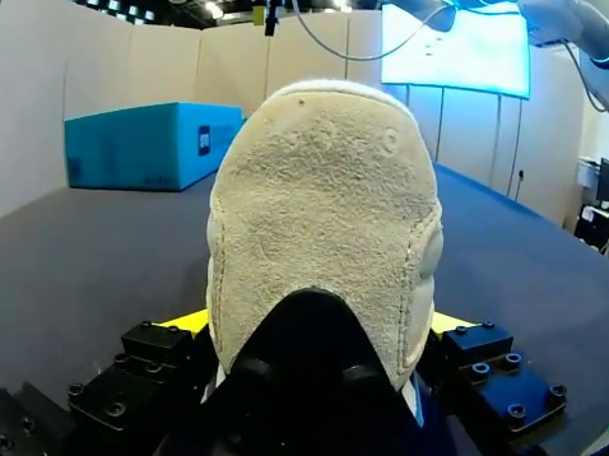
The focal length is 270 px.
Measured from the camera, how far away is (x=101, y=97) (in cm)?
161.0

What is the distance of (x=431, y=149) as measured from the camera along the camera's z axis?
1.967m

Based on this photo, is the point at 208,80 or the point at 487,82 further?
the point at 208,80

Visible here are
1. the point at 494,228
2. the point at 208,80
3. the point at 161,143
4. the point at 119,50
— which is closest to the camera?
the point at 494,228

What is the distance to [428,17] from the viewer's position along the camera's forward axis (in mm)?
520

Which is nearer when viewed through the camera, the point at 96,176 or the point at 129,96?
the point at 96,176

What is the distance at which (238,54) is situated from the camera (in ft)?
6.957

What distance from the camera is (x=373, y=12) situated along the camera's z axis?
5.432 feet

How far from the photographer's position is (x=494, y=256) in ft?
0.752

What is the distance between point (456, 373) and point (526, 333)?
13.3 cm

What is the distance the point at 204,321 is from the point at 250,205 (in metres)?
0.053

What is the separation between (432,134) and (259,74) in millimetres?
1614

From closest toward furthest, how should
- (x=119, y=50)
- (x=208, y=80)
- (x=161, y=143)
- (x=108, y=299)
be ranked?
(x=108, y=299)
(x=161, y=143)
(x=119, y=50)
(x=208, y=80)

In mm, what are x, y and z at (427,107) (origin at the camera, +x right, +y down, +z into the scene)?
(983, -956, 1844)

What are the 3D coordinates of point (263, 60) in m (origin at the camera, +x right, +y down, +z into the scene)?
(-0.397, -1.504, 2.082)

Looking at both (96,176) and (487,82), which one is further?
(487,82)

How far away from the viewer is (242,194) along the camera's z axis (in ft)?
0.201

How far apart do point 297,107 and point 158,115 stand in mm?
388

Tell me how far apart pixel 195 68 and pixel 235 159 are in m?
2.987

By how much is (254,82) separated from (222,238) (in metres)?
2.548

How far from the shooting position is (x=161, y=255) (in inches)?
8.52

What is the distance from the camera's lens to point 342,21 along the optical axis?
1.765 m

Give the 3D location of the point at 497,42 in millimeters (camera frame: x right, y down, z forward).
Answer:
(1144, -1087, 1002)
